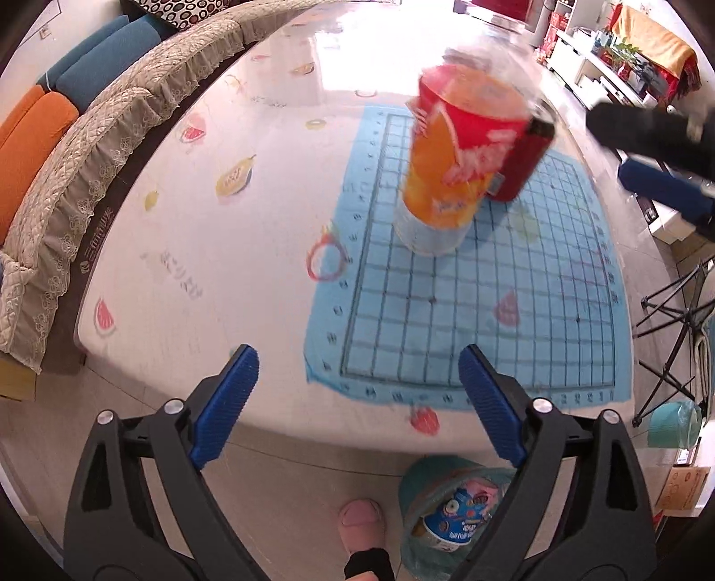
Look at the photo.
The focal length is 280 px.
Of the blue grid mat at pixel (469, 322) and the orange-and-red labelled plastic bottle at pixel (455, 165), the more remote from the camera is the blue grid mat.
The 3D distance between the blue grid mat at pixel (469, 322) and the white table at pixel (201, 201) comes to 30.0 cm.
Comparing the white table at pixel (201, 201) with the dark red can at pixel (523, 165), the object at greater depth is the white table.
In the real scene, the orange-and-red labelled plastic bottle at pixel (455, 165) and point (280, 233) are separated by 16.9 cm, point to point.
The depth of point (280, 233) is 24.7 cm.
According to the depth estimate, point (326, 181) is 27.0 cm from the camera.
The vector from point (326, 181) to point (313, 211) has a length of 3.9 cm.
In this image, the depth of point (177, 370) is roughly 19.6 cm.
